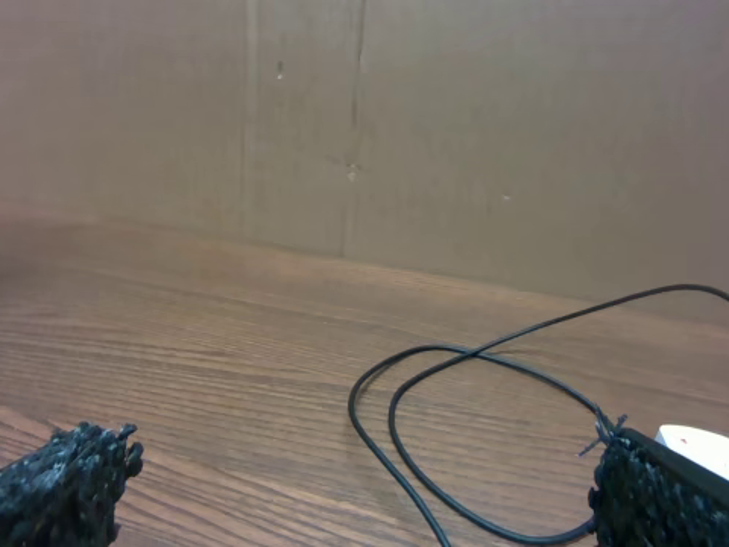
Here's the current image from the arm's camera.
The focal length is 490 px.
Measured from the camera, the spot at pixel (113, 327) is 47.1 centimetres away.
From where the picture was taken, the spot at pixel (673, 26) is about 48.4 centimetres away.
The distance from the camera to the spot at pixel (450, 321) comes out to 53.1 centimetres.
Measured from the camera, the closer of the spot at pixel (149, 215) and the spot at pixel (711, 202) is the spot at pixel (711, 202).
